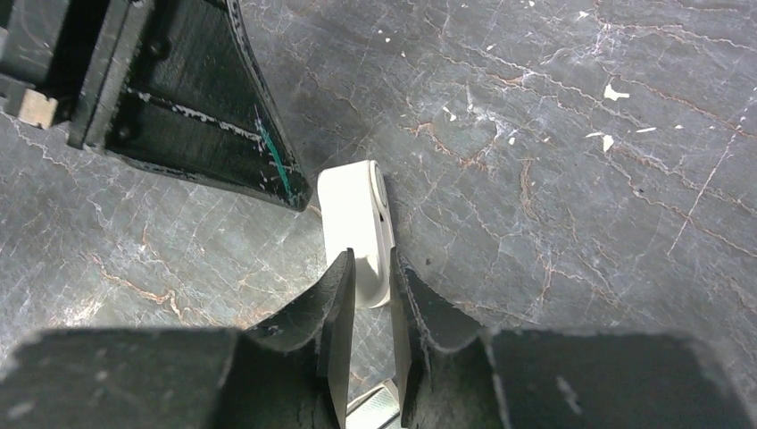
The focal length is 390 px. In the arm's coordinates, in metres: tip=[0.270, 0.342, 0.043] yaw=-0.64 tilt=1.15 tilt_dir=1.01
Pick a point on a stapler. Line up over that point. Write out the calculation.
Stapler: pixel (353, 209)
Where the gripper would land: (375, 261)
Gap right in the picture ~ -0.010 m
Gap up in the picture ~ 0.023 m
Picture right, in the arm's axes = (cos(yaw), sin(yaw)) = (cos(-0.64), sin(-0.64)) = (0.802, -0.597)
Picture up, in the arm's axes = (-sin(yaw), cos(yaw)) = (0.597, 0.802)
Move = gap right * picture right + gap up * picture up = -0.010 * (0.802, -0.597) + 0.023 * (0.597, 0.802) = (0.006, 0.024) m
Goal = tip + move = (0.270, 0.342) + (0.006, 0.024) = (0.276, 0.366) m
Length of the move = sqrt(0.006**2 + 0.024**2) = 0.025 m
Already lined up (within 0.02 m)? 0.025 >= 0.02, so no
